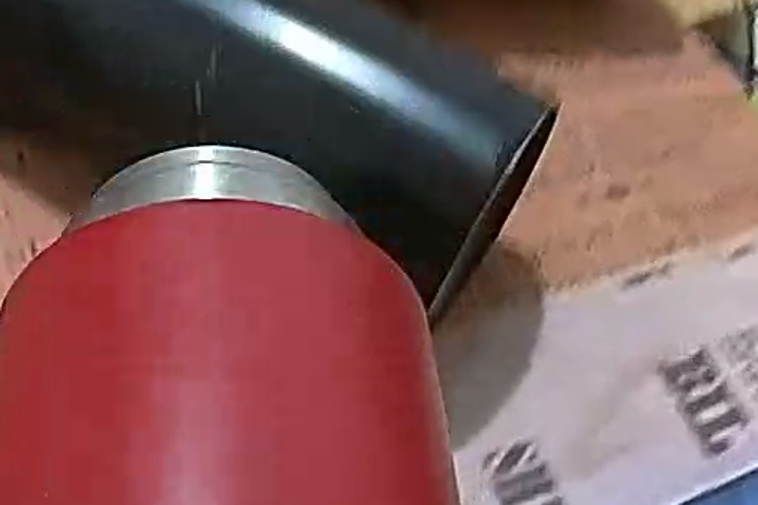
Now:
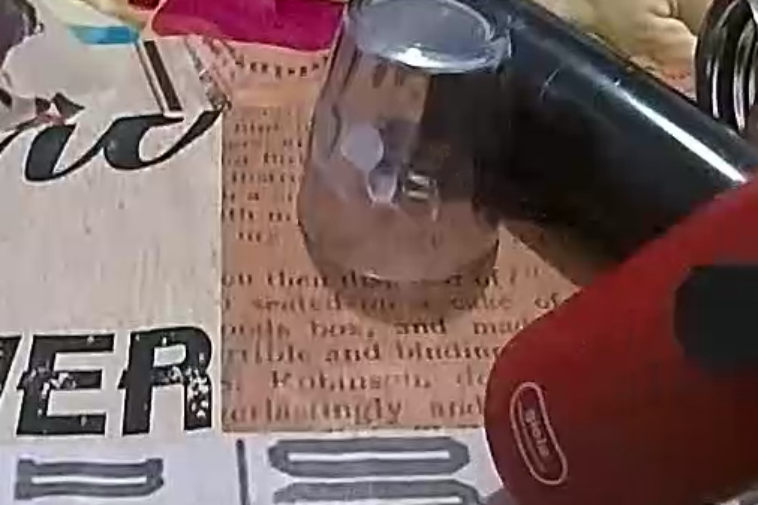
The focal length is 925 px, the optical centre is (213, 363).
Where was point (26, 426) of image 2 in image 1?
out of view
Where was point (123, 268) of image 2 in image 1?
out of view
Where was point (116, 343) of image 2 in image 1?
out of view
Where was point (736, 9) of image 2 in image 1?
out of view
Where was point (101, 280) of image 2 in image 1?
out of view
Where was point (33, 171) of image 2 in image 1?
out of view
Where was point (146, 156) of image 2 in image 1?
out of view
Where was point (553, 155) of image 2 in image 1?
out of view
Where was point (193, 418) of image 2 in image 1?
out of view
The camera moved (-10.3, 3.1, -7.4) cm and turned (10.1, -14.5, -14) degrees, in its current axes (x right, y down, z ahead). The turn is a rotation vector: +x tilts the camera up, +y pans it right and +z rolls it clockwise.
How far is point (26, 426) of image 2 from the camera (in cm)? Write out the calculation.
Same point in image 1: out of view, so can't triangulate
Depth ≈ 28.0 cm
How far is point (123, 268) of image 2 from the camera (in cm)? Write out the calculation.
Same point in image 1: out of view, so can't triangulate
Depth ≈ 32.5 cm
